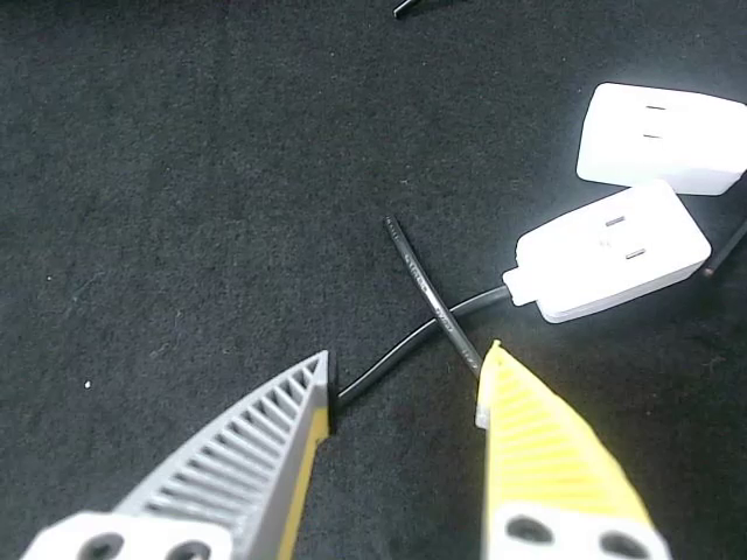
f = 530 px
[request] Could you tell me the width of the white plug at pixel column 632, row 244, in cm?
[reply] 3.2 cm
